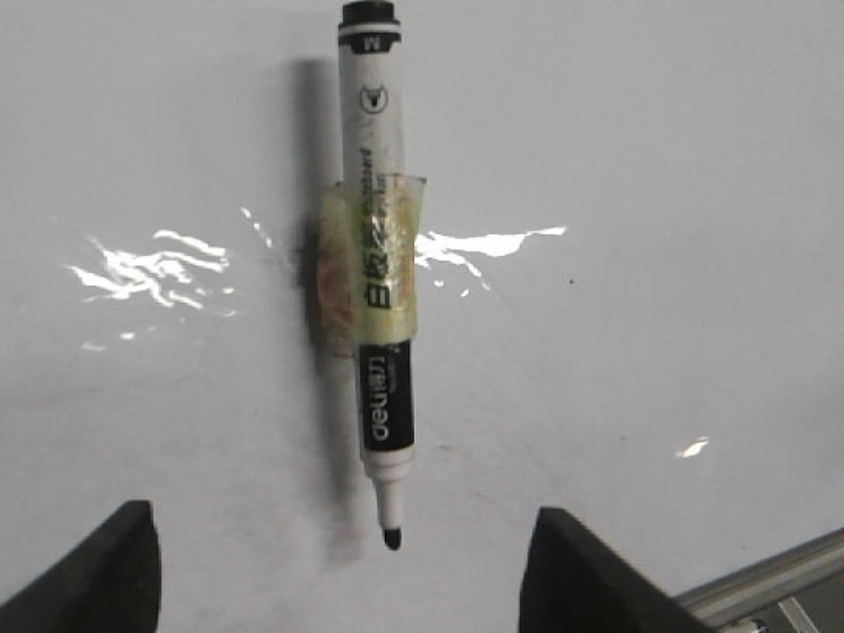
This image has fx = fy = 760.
**Robot, how far forward along the tool axis is the white marker at 383,298 from your fingertips?**
79 millimetres along the approach axis.

**What lateral and vertical jog brings the TCP onto the line toward the white marker at 383,298?**
10 millimetres to the right and 17 millimetres up.

